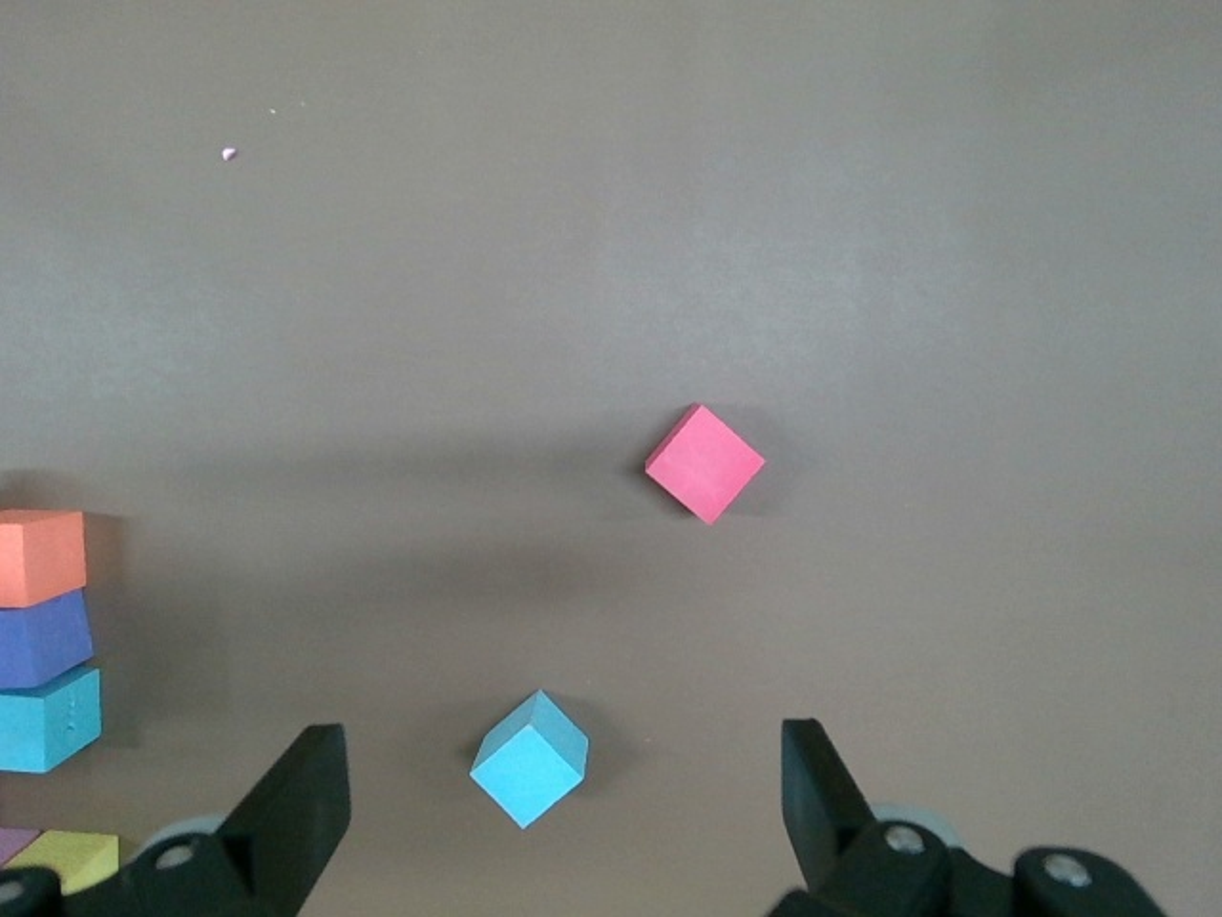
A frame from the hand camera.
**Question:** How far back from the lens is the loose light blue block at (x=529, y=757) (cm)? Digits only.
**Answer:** 53.6

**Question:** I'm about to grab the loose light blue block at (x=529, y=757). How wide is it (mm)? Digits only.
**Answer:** 81

